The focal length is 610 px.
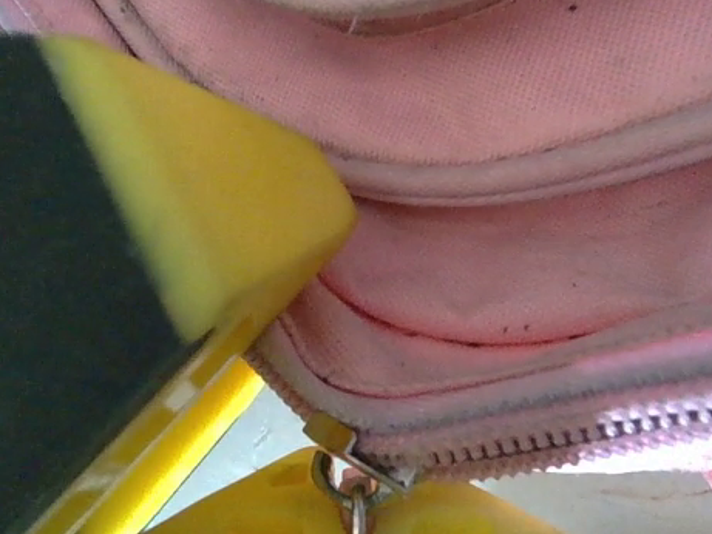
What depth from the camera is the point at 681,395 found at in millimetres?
66

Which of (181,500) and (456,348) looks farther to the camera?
(181,500)

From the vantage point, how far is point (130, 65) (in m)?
0.060

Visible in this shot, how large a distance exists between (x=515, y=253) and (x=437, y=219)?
0.041 feet

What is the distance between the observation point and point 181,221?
55 mm

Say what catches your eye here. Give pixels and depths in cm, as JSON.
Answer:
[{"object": "pink zip teeth", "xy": [630, 425], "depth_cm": 6.8}]

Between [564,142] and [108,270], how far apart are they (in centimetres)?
5.7

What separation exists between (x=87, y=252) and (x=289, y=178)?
2.7cm

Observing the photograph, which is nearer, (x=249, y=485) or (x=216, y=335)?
(x=216, y=335)

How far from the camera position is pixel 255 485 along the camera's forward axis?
79 millimetres

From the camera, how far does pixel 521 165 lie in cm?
8.0

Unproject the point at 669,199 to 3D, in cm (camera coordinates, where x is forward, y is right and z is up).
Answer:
(8.0, 4.1, 0.9)

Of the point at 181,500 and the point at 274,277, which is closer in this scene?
the point at 274,277

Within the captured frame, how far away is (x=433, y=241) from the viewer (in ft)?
0.292

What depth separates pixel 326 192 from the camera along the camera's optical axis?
0.077 m

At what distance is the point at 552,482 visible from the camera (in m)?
0.159

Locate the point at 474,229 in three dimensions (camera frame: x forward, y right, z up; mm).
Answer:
(88, 17, 5)
